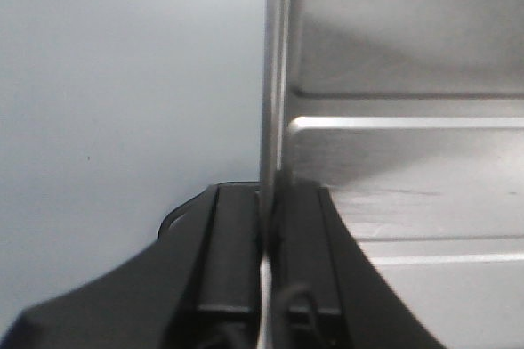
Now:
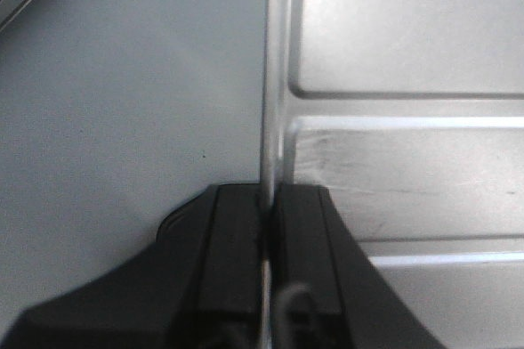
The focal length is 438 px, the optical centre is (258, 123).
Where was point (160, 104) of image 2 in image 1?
[161, 103]
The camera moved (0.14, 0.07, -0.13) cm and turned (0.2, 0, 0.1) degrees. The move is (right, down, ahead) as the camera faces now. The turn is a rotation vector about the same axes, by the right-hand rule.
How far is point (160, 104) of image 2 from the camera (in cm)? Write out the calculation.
In image 1: (161, 103)
Lens distortion: small
With the camera's turn undone = (161, 103) rotated by (-0.2, 0, -0.1) degrees = (161, 105)
Disparity in x = 161 - 160 = 1 px, too small to triangulate
Depth by eye ~ 92.8 cm
